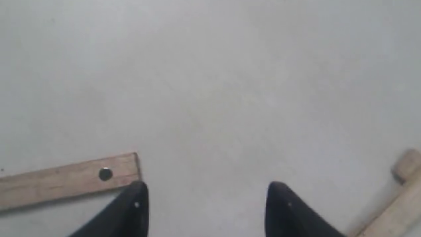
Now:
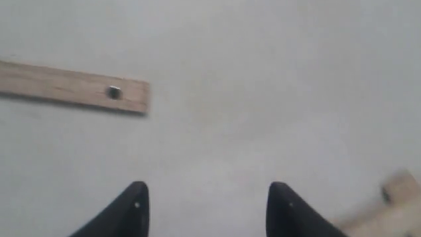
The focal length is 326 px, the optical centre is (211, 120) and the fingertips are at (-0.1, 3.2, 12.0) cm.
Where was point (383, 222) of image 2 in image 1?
[404, 204]
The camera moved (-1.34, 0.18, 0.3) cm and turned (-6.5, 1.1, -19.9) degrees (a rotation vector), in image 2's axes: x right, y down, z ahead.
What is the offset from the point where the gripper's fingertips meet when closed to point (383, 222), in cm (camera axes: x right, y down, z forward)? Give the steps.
Match in image 1: (404, 204)
Lens distortion: small
With the camera's turn undone = (404, 204) rotated by (6.5, -1.1, 19.9) degrees = (358, 222)
Parallax in x = 358 - 383 = -25 px
Pixels from centre = 358 - 211 = 147 px
Depth = (focal length × move right - pixels from centre × move ahead) / parallax = (326 × (-1.34) - 147 × 0.3) / (-25) = (-436.84 - 44.1) / (-25) = -480.94 / (-25) = 19.2 cm
Right of the camera = (x - centre x) × depth / focal length = (383 - 211) × 19.2 / 326 = 10.1 cm
Down from the camera = (y - centre y) × depth / focal length = (222 - 120) × 19.2 / 326 = 6.0 cm
From the fingertips = (right, down, depth) - fingertips = (10.1, 6.0, 19.2) - (-0.1, 3.2, 12.0) = (10.2, 2.8, 7.2) cm
Between the fingers? no
